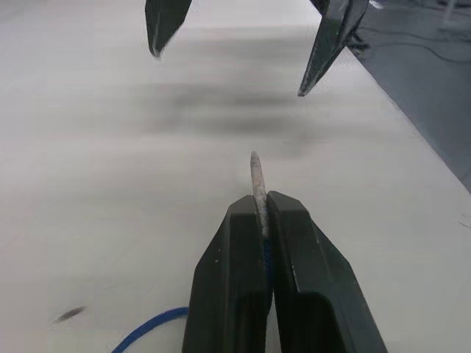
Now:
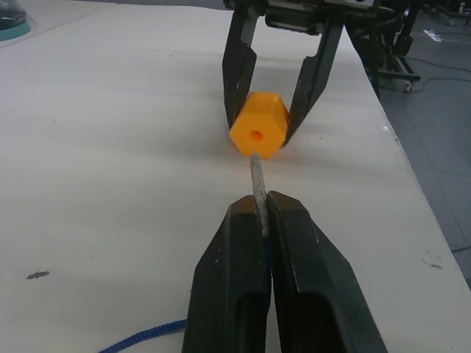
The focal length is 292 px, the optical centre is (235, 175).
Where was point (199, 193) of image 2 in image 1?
[214, 187]
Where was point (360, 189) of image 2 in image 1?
[376, 159]
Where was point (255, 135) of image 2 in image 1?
moved
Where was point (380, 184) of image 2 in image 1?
[393, 152]
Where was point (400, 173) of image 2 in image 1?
[409, 138]
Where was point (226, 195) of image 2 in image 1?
[244, 186]
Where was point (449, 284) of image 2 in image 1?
out of view
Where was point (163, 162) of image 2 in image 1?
[164, 158]
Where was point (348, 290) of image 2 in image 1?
on the gripper
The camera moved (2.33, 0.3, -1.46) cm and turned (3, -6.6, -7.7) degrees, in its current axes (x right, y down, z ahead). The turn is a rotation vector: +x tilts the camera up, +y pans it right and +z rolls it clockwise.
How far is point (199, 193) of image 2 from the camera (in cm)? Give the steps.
Match in image 1: (214, 187)
Lens distortion: small
With the camera's turn undone = (214, 187) rotated by (-3, 6.6, 7.7) degrees = (245, 202)
Disparity in x = 245 − 199 = 46 px
Pixels from centre = 245 − 235 = 10 px
Depth = (focal length × move right − pixels from centre × move ahead) ÷ disparity = (292 × 2.33 − 10 × (-1.46)) ÷ 46 = (680.36 − (-14.6)) ÷ 46 = 694.96 ÷ 46 = 15.1 cm
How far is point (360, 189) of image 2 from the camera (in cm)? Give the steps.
Match in image 1: (376, 159)
Lens distortion: small
With the camera's turn undone = (376, 159) rotated by (-3, 6.6, 7.7) degrees = (420, 196)
Disparity in x = 420 − 360 = 60 px
Pixels from centre = 420 − 235 = 185 px
Depth = (focal length × move right − pixels from centre × move ahead) ÷ disparity = (292 × 2.33 − 185 × (-1.46)) ÷ 60 = (680.36 − (-270.1)) ÷ 60 = 950.46 ÷ 60 = 15.8 cm
